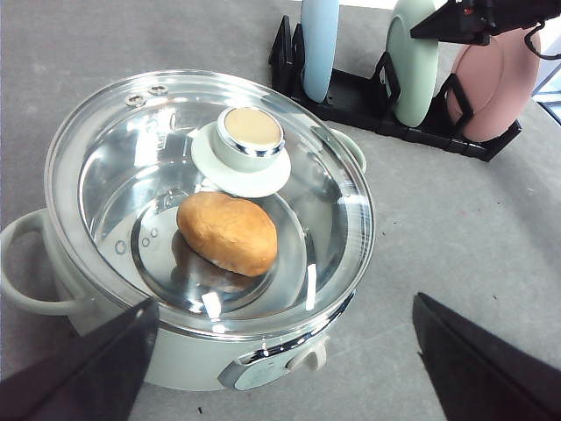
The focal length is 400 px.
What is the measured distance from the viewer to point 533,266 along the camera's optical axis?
23.44 inches

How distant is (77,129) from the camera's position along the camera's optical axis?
11.20 inches

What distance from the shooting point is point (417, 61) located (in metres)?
0.553

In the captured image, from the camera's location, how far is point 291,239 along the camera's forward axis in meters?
0.412

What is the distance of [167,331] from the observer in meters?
0.231

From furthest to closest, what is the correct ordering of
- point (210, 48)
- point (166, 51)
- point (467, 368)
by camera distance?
point (210, 48) > point (166, 51) > point (467, 368)

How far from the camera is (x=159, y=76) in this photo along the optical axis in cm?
33.5

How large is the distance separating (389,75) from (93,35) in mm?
444

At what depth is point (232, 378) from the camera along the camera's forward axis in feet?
0.920

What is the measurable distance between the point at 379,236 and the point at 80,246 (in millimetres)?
373

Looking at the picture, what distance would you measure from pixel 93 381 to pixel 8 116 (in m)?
0.464

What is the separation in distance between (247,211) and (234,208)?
1.1cm

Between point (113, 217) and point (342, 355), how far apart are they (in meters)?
0.259

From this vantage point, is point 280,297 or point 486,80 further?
point 486,80

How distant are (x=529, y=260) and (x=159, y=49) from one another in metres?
0.637

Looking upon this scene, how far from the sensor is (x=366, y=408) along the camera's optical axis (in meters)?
0.386

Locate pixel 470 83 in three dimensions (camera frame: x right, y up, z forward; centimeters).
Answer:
(29.2, 20.6, 65.5)

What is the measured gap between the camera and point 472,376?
0.304 feet

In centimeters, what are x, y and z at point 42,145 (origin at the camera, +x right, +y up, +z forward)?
(-27.0, 7.0, 43.3)

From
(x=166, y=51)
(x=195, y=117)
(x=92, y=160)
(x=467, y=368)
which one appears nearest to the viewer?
(x=467, y=368)

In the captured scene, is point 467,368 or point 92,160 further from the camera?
point 92,160

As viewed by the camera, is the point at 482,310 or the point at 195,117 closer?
the point at 195,117

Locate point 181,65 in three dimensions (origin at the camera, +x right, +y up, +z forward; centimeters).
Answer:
(-16.2, 21.4, 59.1)
